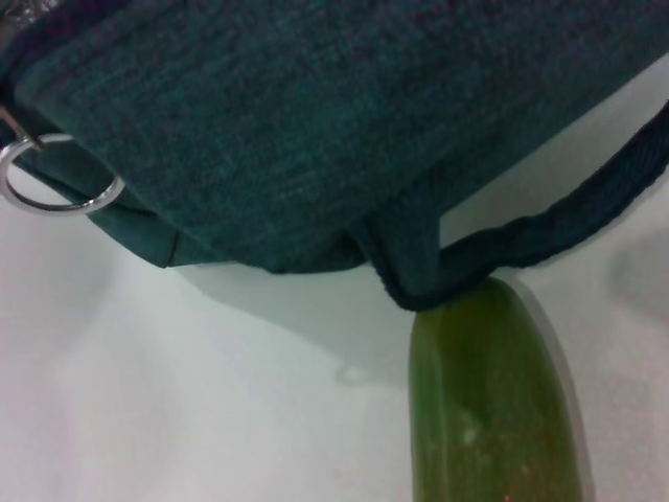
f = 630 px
What's the camera's distance to point (467, 21)? Answer: Approx. 9.6 centimetres.
What's the straight distance from point (467, 21) over to point (2, 456)? Answer: Approx. 21.4 centimetres.
How far does point (2, 456) lie from the point of view of this shot? Answer: Approx. 22.2 centimetres.
